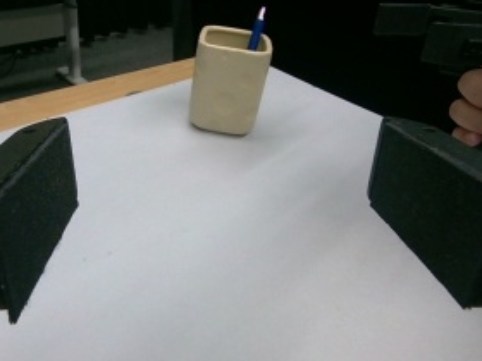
gripper opening for the cup at [229, 66] (cm):
7.6
real length of the cup at [229, 66] (cm):
12.6
real distance the cup at [229, 66] to the pen at [253, 45] (cm):
5.3
